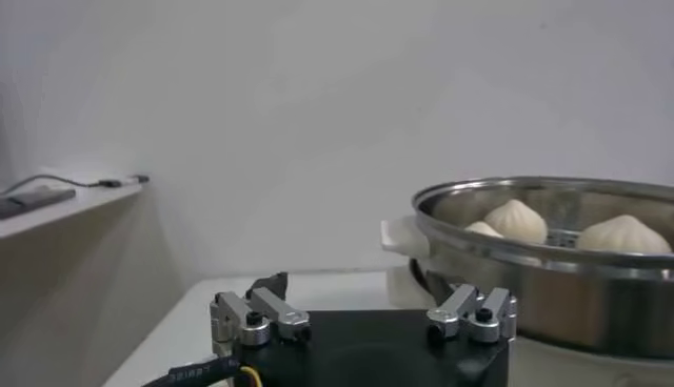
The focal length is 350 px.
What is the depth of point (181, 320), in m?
0.57
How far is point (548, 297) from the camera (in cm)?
23.9
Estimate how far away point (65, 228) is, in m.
0.71
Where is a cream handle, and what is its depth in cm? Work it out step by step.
Position in the image: (403, 240)
Edge pixels: (380, 237), (425, 237)
Size in the image = 425 − 380 = 45 px
Real size ≈ 4.6 cm
Depth = focal length × real size ÷ size in the image = 350 × 4.6 ÷ 45 = 35.8 cm
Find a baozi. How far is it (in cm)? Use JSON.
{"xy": [621, 233], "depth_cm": 34.2}
